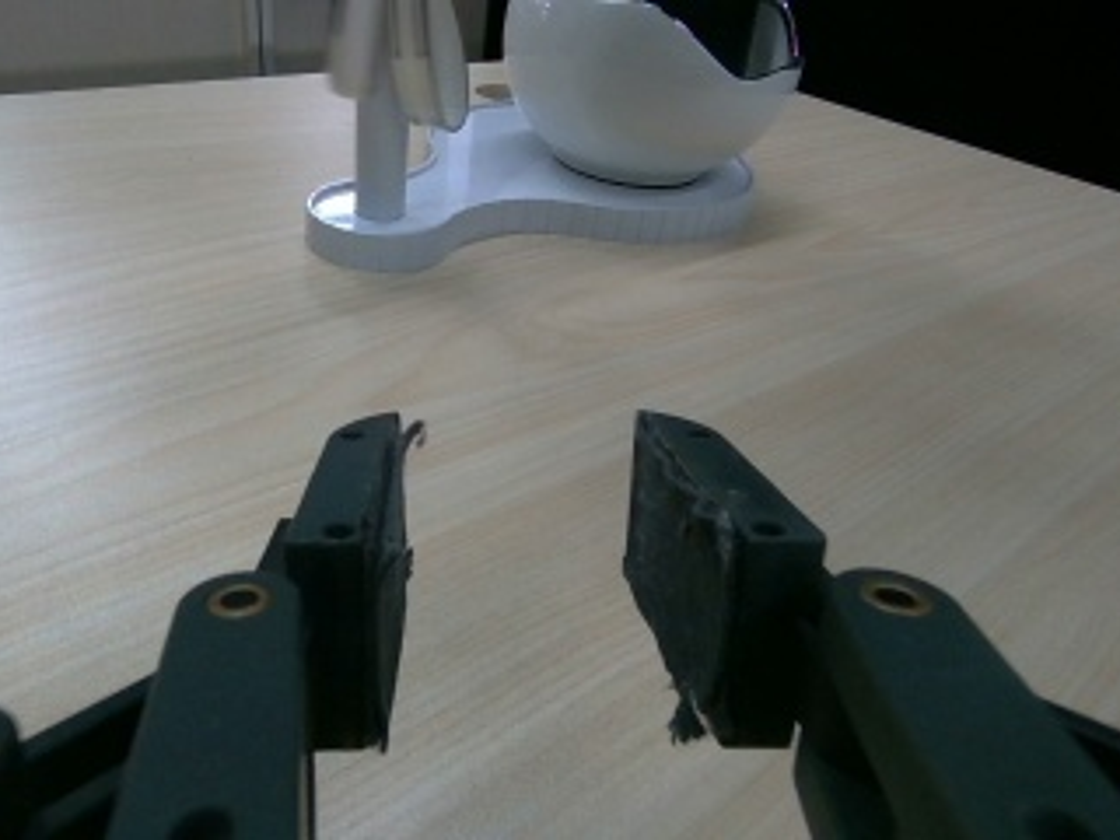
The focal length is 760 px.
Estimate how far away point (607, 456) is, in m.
0.214
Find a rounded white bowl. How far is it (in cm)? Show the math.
Position in the image: (635, 106)
Edge pixels: (516, 92), (792, 92)
Size in the image = 792 - 516 = 276 px
True size ≈ 12.0 cm
Depth = focal length · true size / size in the image = 760 · 12.0 / 276 = 33.0 cm
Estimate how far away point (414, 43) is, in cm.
25.5
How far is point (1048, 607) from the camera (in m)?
0.184
